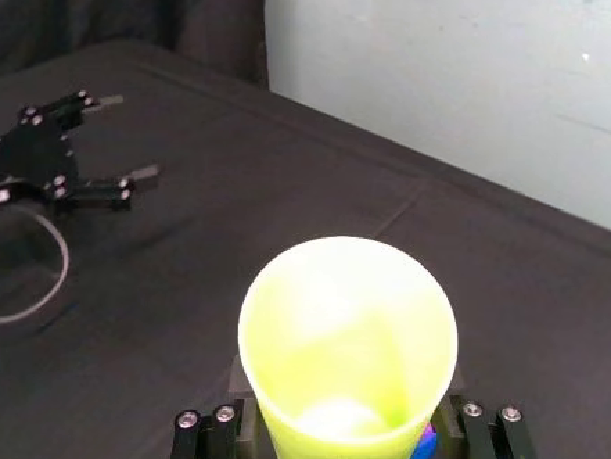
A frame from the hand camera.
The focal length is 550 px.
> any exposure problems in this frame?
Yes, the inside of the cup is overexposed and partly blown out to white.
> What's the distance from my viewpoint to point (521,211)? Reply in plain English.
In this image, the depth of point (521,211) is roughly 52 cm.
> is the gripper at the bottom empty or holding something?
Holding something
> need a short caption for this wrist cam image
Gripper holding a cup over black cloth
